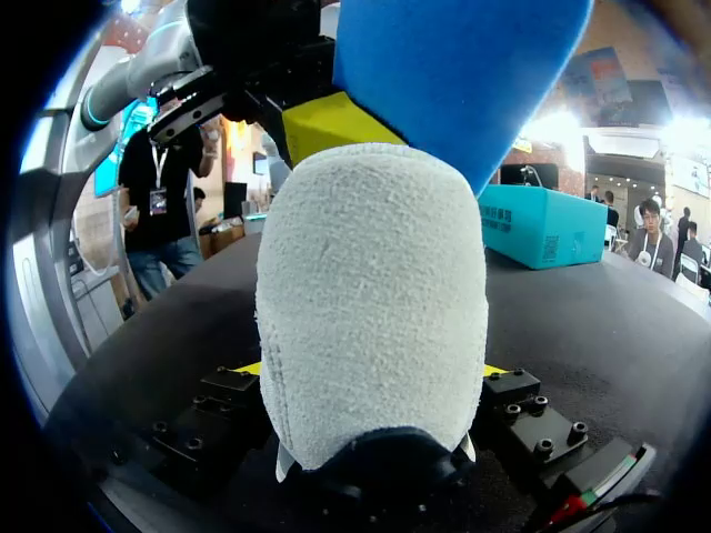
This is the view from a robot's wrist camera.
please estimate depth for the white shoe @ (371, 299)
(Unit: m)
0.043

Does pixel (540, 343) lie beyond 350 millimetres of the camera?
No.

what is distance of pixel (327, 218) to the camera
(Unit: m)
0.044

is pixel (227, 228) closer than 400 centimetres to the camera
Yes.

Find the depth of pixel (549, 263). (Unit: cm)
33.2

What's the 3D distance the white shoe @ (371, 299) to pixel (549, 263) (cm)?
43.1

